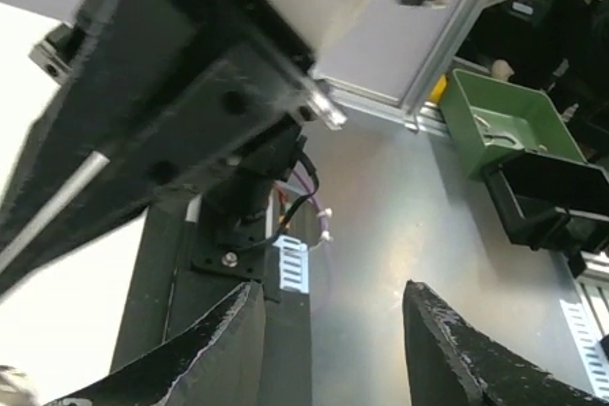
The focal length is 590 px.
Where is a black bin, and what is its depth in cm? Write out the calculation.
Location: (537, 192)
Opposite edges: (534, 152), (583, 250)
Size in the image = √((583 − 534)² + (250 − 152)²) = 110 px
Actual size ≈ 15.2 cm
Distance from the camera = focal length × actual size / size in the image = 590 × 15.2 / 110 = 81.5 cm
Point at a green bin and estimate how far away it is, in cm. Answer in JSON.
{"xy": [502, 115], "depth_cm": 103.7}
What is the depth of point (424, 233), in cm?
73.2
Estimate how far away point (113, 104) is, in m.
0.166
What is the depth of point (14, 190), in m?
0.178
